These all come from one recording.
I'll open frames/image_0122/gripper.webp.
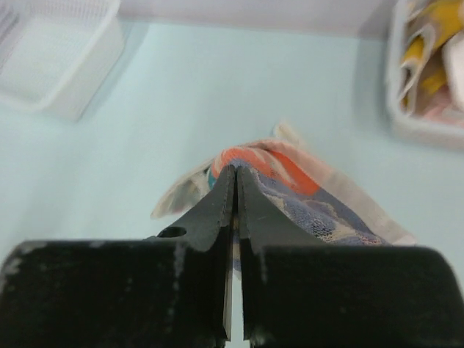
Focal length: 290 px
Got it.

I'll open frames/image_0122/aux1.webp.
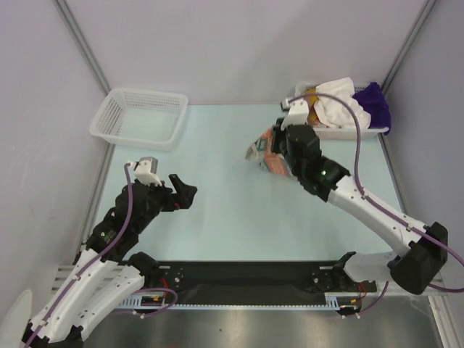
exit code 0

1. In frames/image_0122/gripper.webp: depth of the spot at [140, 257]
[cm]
4.1 cm
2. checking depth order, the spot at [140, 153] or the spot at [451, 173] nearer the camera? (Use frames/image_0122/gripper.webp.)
the spot at [451, 173]
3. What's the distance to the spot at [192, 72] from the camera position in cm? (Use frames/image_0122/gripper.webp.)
58.3 cm
